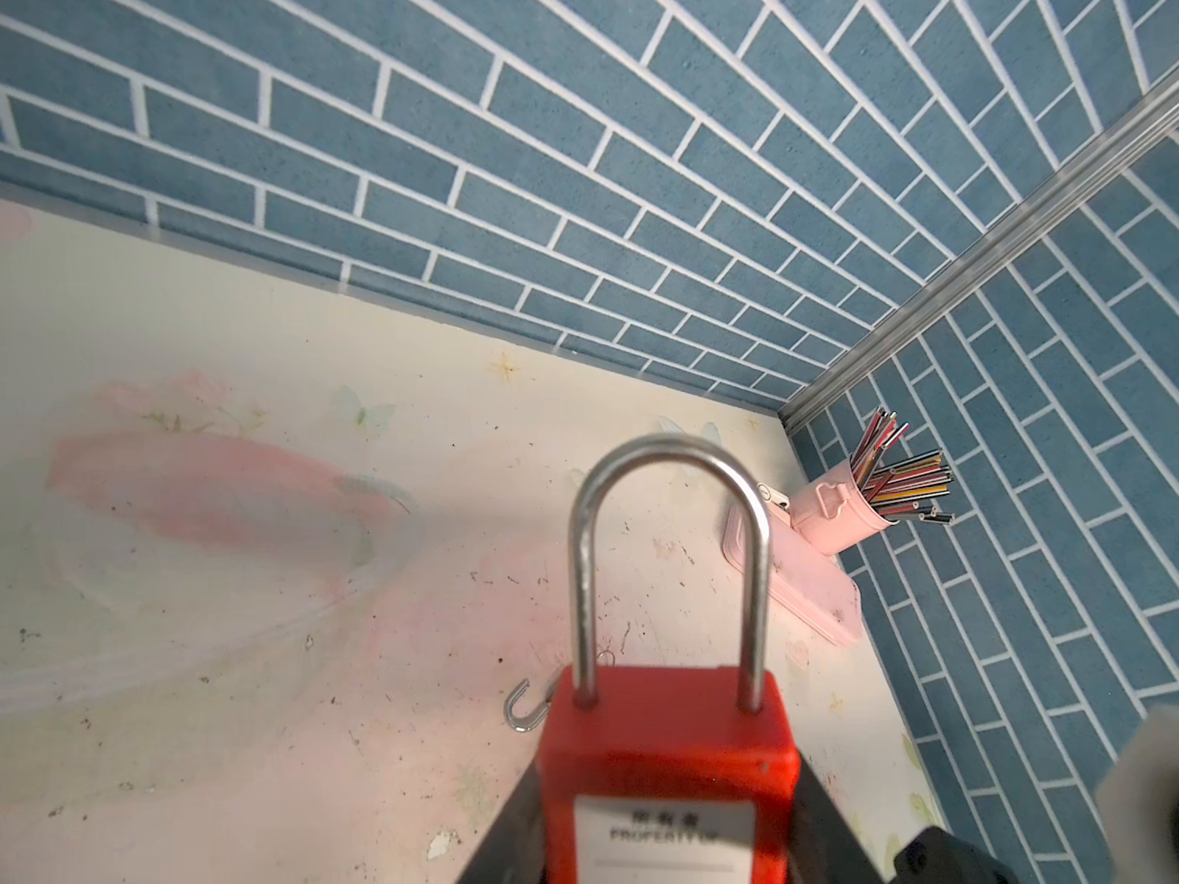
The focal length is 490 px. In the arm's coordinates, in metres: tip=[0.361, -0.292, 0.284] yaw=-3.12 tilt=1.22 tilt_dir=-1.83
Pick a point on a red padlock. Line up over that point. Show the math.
Red padlock: pixel (667, 765)
Where the gripper would land: (655, 771)
Gap right in the picture ≈ -0.012 m, ignoring height (the point only appears right of the landing spot because of the viewpoint)
Gap up in the picture ≈ -0.003 m
Picture right, in the arm's axes = (cos(yaw), sin(yaw)) = (cos(-3.12), sin(-3.12)) = (-1.000, -0.022)
Picture up, in the arm's axes = (-sin(yaw), cos(yaw)) = (0.022, -1.000)
Move = gap right × picture right + gap up × picture up = -0.012 × (-1.000, -0.022) + (-0.003) × (0.022, -1.000) = (0.012, 0.003) m
New position = tip + move = (0.361, -0.292) + (0.012, 0.003) = (0.373, -0.289) m
Distance to move = √(0.012² + 0.003²) = 0.012 m
Lined up already (within 0.02 m)? 0.012 < 0.02, so yes
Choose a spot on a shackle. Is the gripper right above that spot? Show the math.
Shackle: pixel (613, 465)
Where the gripper would land: (655, 771)
Gap right in the picture ≈ -0.031 m
Gap up in the picture ≈ 0.035 m
Picture right, in the arm's axes = (cos(yaw), sin(yaw)) = (cos(-3.12), sin(-3.12)) = (-1.000, -0.022)
Picture up, in the arm's axes = (-sin(yaw), cos(yaw)) = (0.022, -1.000)
Move = gap right × picture right + gap up × picture up = -0.031 × (-1.000, -0.022) + 0.035 × (0.022, -1.000) = (0.032, -0.034) m
New position = tip + move = (0.361, -0.292) + (0.032, -0.034) = (0.393, -0.326) m
Distance to move = √(0.032² + (-0.034)²) = 0.047 m
Lined up (within 0.02 m)? 0.047 ≥ 0.02, so no
